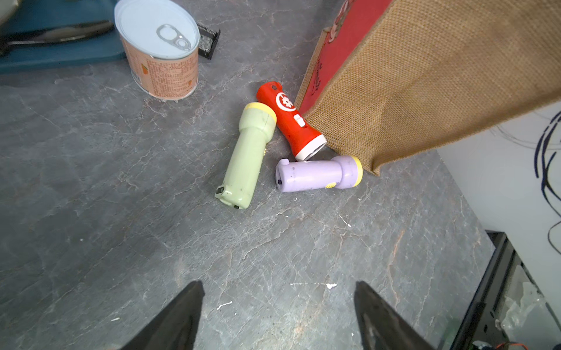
Can you estimate how far the lilac flashlight at (317, 174) is from the green flashlight at (247, 158)? Report lengths in centimeters.

Roughly 9.4 cm.

how far between point (360, 159) and point (393, 328)
Report lengths in centimeters.

Roughly 29.8 cm.

Is point (393, 328) set back farther from the camera than the red flashlight at (291, 120)? Answer yes or no.

No.

Say the depth of the lilac flashlight at (317, 174). Report lengths in centimeters.

Roughly 25.6 cm.

Find the real distance, not the image one, between the red flashlight at (291, 120) and point (310, 304). Report lengths in centimeters.

Roughly 22.0 cm.

Tell me the distance from the viewpoint to the green flashlight at (247, 158). Report lengths in centimeters.

Roughly 22.4 cm.

Which of point (360, 159) or point (452, 92) is the shorter distance from the camera?

Point (452, 92).

